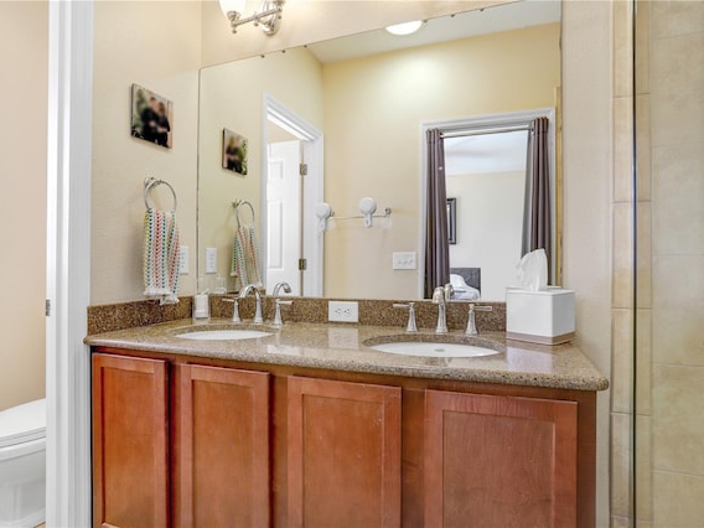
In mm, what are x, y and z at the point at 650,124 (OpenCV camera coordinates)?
(872, -408, 1231)

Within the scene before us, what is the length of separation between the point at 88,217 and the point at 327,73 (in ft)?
3.57

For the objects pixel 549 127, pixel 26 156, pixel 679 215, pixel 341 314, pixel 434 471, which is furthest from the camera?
pixel 26 156

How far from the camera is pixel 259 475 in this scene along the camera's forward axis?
1138mm

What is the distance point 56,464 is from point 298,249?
1.14 metres

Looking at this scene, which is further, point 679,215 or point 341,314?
point 341,314

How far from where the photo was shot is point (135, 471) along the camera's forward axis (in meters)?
1.33

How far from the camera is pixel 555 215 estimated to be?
1.43m

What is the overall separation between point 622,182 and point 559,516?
97cm

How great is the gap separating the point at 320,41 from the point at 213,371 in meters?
1.39

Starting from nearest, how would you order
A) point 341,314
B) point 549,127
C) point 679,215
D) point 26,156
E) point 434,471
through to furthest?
point 434,471, point 679,215, point 549,127, point 341,314, point 26,156

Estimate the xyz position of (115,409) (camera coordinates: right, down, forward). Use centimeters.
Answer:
(-77, 47, 137)

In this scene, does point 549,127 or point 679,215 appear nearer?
point 679,215

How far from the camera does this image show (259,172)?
195 centimetres

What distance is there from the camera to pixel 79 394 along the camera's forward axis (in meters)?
1.41

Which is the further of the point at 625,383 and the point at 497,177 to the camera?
the point at 497,177

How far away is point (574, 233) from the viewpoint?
137 centimetres

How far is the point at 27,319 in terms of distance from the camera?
2.32 metres

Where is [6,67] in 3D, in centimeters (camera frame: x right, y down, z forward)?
(-178, -101, 218)

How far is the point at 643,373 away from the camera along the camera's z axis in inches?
48.6

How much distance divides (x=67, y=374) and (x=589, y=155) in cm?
184

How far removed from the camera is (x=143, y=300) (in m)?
1.67

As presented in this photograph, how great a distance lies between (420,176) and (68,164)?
4.03 ft
